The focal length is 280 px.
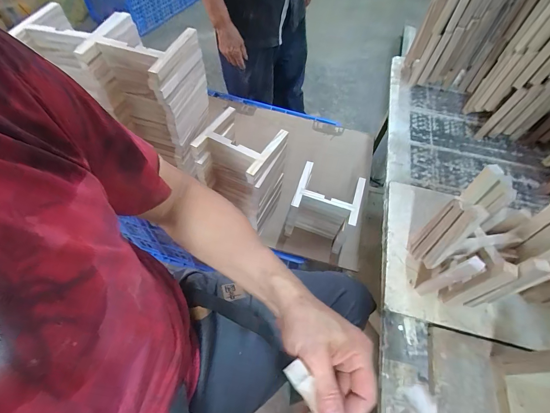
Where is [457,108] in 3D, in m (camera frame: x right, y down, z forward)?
(0.521, -0.281, 0.804)

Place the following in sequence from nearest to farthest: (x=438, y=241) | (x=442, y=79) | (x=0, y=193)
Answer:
(x=0, y=193), (x=438, y=241), (x=442, y=79)

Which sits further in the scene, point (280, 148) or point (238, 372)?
point (280, 148)

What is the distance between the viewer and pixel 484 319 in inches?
19.46

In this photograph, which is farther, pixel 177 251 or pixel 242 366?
pixel 177 251

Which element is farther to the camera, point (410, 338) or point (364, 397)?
point (410, 338)

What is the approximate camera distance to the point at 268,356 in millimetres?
490

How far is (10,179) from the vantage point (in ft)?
0.530

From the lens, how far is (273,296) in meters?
0.315

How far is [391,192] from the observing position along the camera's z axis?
639mm

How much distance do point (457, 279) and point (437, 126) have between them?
49.6 centimetres

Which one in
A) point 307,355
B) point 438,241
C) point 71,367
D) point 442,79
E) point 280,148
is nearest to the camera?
point 71,367

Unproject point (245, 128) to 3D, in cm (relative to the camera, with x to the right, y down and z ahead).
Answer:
(-11.6, -30.6, 110.5)

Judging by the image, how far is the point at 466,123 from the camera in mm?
769

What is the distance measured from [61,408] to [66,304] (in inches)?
2.84

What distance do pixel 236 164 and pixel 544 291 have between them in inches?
23.87

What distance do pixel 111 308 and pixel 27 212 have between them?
0.094 metres

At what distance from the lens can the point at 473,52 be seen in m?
0.747

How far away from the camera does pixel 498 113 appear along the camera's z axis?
66.6 centimetres

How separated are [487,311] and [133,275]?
58.0cm

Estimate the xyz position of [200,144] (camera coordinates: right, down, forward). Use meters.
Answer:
(-0.164, -0.137, 0.620)

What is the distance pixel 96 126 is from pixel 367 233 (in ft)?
4.086

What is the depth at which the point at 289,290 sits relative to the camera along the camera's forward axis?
12.10 inches
